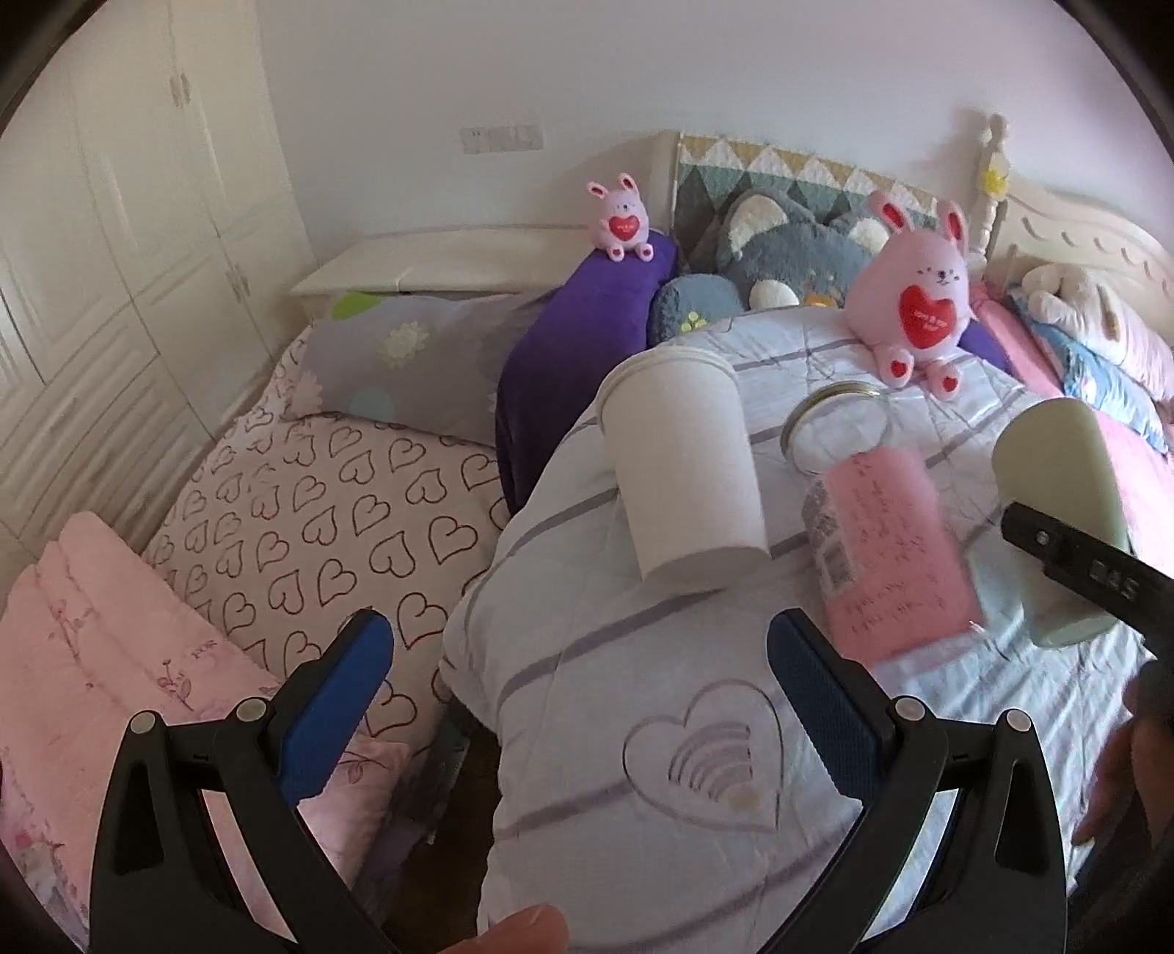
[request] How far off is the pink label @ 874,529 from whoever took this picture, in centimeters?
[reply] 14.7 cm
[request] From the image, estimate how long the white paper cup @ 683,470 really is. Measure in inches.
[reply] 4.2 in
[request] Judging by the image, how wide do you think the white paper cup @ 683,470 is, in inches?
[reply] 2.3 in
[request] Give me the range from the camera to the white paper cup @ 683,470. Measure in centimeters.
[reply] 17.0 cm
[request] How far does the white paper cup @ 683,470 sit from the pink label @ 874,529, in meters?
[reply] 0.081 m
